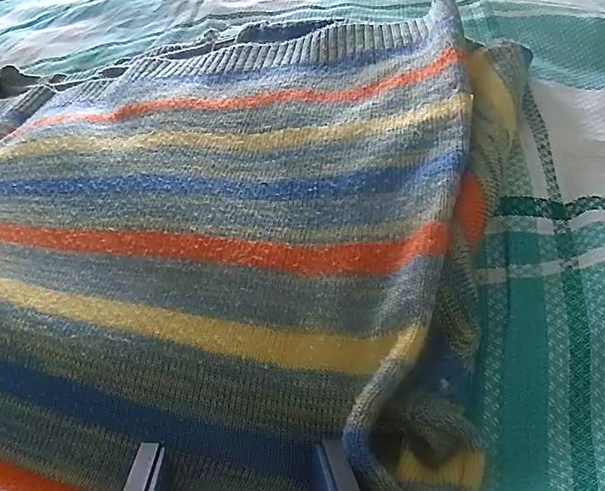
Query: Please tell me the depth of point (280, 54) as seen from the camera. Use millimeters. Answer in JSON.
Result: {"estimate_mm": 228}
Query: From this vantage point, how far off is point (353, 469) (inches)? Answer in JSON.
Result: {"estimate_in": 3.7}
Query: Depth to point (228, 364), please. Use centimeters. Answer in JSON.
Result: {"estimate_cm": 11.6}
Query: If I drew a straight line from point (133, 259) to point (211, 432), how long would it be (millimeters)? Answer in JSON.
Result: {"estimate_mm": 58}
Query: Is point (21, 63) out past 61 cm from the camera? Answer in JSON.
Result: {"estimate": false}
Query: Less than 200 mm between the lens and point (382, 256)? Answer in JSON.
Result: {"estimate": true}
